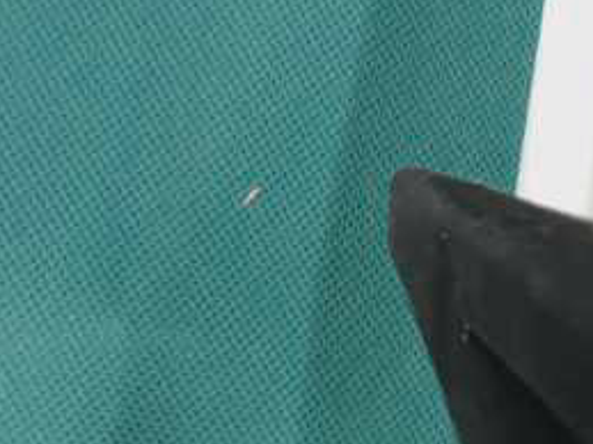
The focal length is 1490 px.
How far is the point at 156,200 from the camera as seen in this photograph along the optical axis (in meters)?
0.236

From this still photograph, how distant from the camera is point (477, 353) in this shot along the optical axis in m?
0.136

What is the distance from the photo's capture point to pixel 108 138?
0.234 metres

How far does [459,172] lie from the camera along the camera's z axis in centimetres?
25.3

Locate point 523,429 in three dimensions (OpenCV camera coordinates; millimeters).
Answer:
(19, 18, 130)

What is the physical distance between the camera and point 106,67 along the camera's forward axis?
0.769ft

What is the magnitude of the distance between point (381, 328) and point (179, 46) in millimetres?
57

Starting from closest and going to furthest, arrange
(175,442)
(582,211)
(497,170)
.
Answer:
(582,211), (175,442), (497,170)

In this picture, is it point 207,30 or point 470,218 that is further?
point 207,30

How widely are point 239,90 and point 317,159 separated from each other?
1.7 centimetres

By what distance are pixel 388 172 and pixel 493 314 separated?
12.2 cm

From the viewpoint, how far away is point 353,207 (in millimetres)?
247

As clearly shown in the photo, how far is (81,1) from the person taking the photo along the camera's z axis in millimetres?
234

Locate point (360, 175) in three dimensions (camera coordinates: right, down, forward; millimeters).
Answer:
(11, -8, 247)

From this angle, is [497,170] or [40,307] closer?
[40,307]

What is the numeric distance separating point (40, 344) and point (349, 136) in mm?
61

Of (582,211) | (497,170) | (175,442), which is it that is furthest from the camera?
(497,170)

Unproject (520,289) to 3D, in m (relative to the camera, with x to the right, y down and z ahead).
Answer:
(0.018, 0.005, 0.119)

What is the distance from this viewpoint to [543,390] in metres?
0.116

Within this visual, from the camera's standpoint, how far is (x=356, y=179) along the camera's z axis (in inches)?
9.72

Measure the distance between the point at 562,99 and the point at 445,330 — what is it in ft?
0.254

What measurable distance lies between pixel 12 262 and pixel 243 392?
43mm
